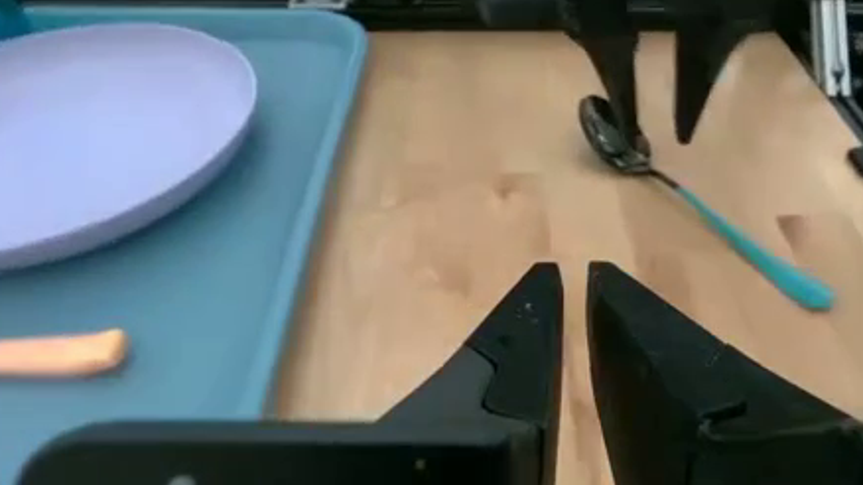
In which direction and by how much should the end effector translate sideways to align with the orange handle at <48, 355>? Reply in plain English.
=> Estimate: 0.227 m left.
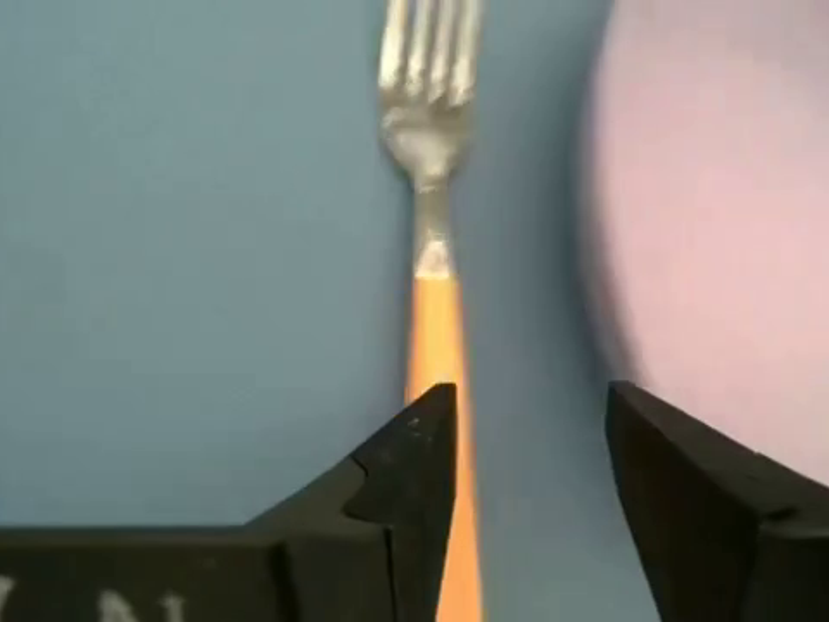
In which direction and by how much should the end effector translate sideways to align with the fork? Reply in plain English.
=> Estimate: 0.023 m left.
